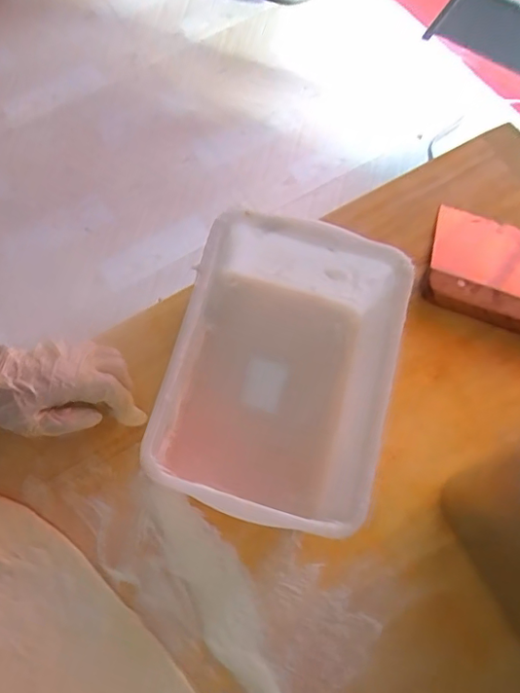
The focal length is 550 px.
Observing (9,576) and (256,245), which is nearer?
(9,576)

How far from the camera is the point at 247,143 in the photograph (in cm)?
157.5

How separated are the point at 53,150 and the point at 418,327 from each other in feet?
4.121

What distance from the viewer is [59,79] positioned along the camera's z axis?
149.0 cm

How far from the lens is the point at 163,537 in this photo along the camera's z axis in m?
0.419

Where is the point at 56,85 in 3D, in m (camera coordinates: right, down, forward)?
(-0.582, -0.727, 1.489)

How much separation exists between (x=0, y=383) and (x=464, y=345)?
39.8 centimetres

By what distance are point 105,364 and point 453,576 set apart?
32.0 centimetres

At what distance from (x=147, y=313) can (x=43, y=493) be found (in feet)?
0.603

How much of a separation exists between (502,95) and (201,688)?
5.606 feet

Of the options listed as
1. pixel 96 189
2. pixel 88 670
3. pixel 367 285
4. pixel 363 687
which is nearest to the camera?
pixel 88 670

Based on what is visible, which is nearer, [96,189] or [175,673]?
[175,673]

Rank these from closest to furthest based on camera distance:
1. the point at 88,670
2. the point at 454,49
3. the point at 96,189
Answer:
the point at 88,670, the point at 96,189, the point at 454,49

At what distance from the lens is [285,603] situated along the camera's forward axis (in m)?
0.422

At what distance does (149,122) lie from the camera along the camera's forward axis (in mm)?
1528

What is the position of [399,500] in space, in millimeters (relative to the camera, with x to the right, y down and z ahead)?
(105, 128, 473)

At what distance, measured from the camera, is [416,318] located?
1.750ft

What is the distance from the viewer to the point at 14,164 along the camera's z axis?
142.8cm

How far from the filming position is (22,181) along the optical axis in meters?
1.412

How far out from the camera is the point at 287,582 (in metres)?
0.428

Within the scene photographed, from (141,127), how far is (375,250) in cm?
127.5

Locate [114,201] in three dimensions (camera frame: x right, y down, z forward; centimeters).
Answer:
(-39.7, -37.6, 141.2)

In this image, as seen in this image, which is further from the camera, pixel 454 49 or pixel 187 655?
pixel 454 49
